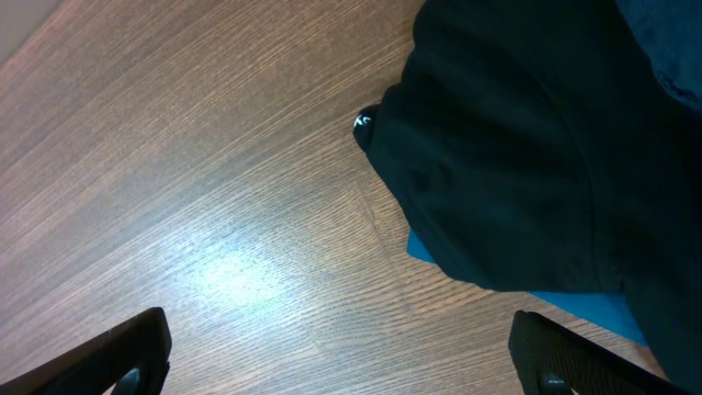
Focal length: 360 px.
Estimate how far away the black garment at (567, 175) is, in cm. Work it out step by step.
Real span ≈ 14.1 cm
Endpoints: (514, 290), (632, 39)
Apparent span = √((632 − 514)² + (290 − 39)²) = 277 px
Depth = focal length × real span ÷ apparent span = 360 × 14.1 ÷ 277 = 18.3 cm
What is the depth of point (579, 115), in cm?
18.3
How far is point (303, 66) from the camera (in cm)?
25.4
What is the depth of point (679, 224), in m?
0.169
